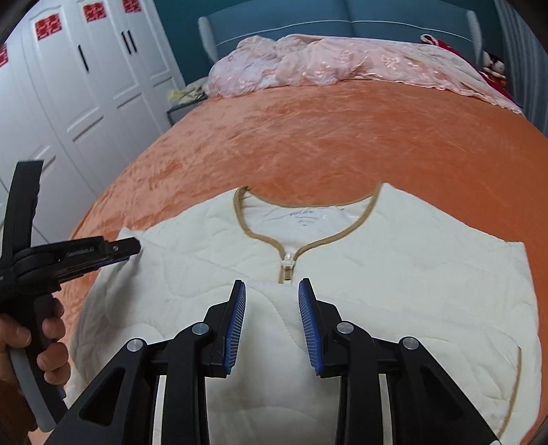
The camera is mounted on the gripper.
more remote of the point at (109,104) and the point at (311,70): the point at (109,104)
camera-to-point at (337,67) distance: 0.734 meters
measured depth of the point at (416,374): 0.046 meters
